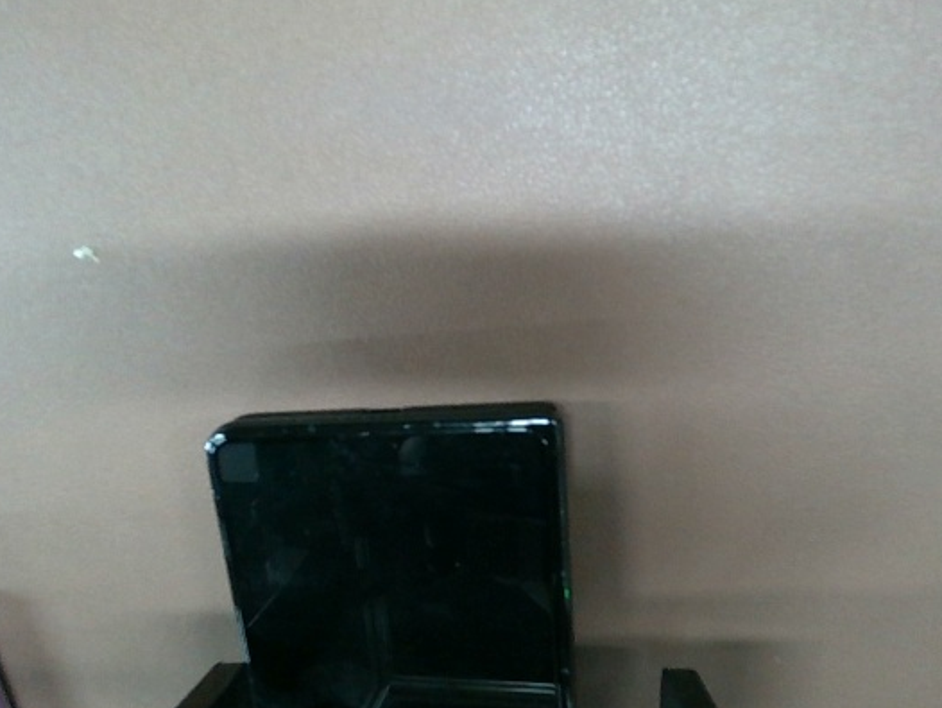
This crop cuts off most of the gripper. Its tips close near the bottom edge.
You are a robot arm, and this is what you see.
[request] how far left or right do the fingers have to go to be in line with the long slim black slab phone seen at x=400, y=592
Round it.
[reply] It comes to 1 centimetre to the left.
[request] Estimate the vertical offset, in the gripper frame, from the end-effector axis to the long slim black slab phone seen at x=400, y=592. Round it.
[reply] 3 centimetres up.
